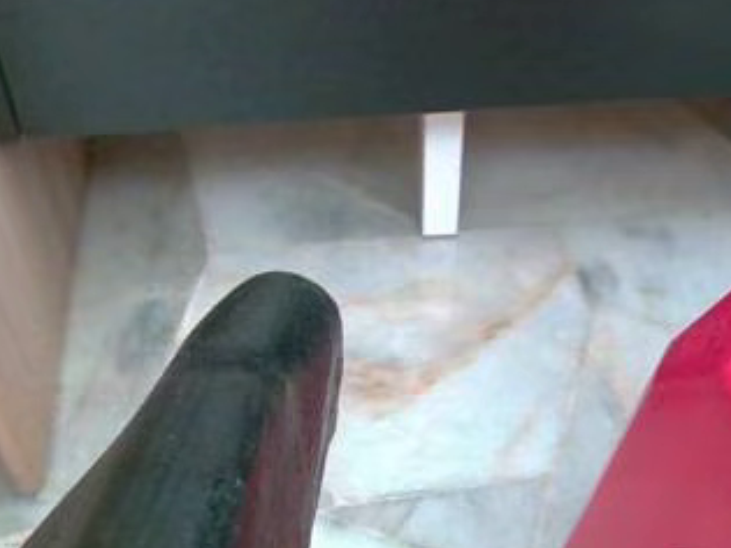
The surface at (x=100, y=414) has a depth from the camera of 0.843 m.
The camera sees the surface at (x=147, y=509) at a depth of 0.064 m.
From the lens, the surface at (x=270, y=205) is about 1.050 m away.
In this image, the depth of the surface at (x=100, y=356) is roughly 0.890 m.
Checking the surface at (x=42, y=342) against the surface at (x=662, y=270), the farther from the camera turns out to be the surface at (x=662, y=270).
From the lens, the surface at (x=73, y=370) is about 0.879 m away.
The vector from the surface at (x=662, y=270) to the surface at (x=42, y=342) has a length of 0.590 m.
